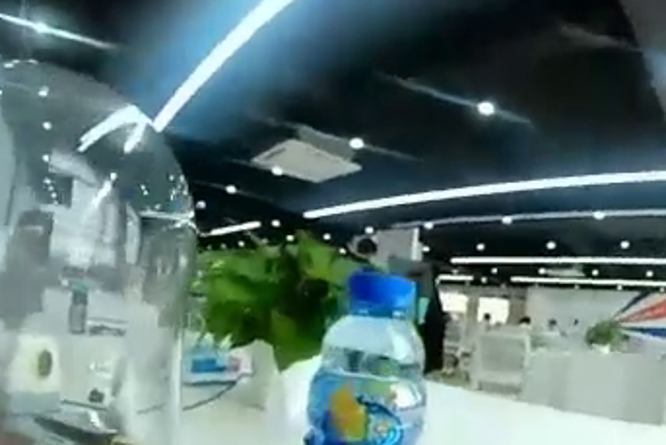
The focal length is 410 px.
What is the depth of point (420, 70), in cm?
283.9
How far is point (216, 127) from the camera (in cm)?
382.8
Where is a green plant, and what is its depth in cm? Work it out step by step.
Position in the image: (278, 294)
Edges: (242, 344), (289, 242)
Size in pixels = √((289 - 242)² + (344 - 242)²) = 112 px
Real size ≈ 18.3 cm
Distance = focal length × real size / size in pixels = 410 × 18.3 / 112 = 67.0 cm
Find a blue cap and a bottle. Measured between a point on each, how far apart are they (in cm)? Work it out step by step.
Blue cap: at (385, 294), depth ≈ 22.7 cm
Bottle: at (367, 391), depth ≈ 20.9 cm
Difference across the image ≈ 5.1 cm
Depth difference = 22.7 - 20.9 = 1.8 cm
Distance = √(difference across the image² + depth difference²) = √(5.1² + 1.8²) = 5.4 cm
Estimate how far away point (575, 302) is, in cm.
469.1
